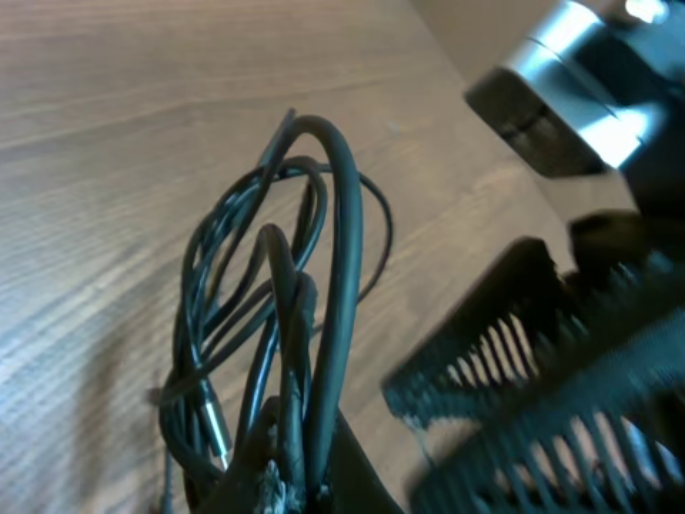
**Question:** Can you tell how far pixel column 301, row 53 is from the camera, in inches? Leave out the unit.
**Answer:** 22.4

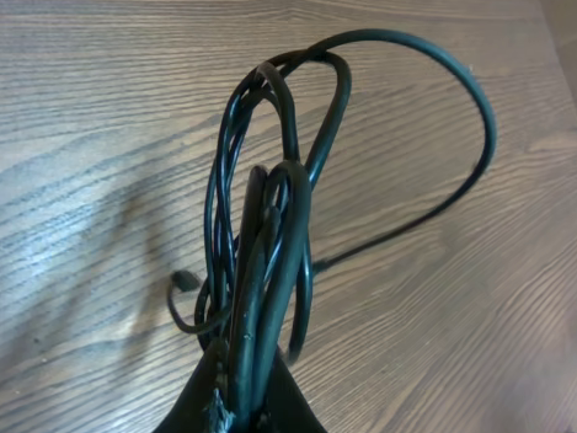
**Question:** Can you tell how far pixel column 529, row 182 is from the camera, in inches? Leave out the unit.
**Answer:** 24.4

